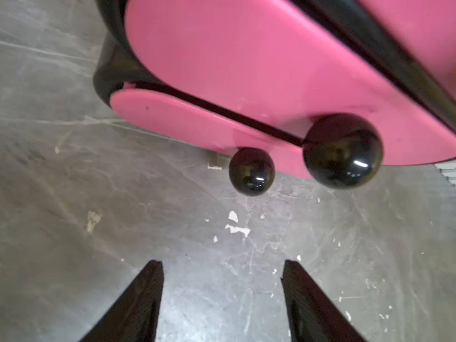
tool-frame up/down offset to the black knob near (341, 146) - 5.5 cm up
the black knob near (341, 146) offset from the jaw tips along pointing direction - 0.8 cm
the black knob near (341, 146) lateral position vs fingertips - 4.5 cm to the right
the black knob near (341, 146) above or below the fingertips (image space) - above
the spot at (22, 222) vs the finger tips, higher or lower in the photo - higher
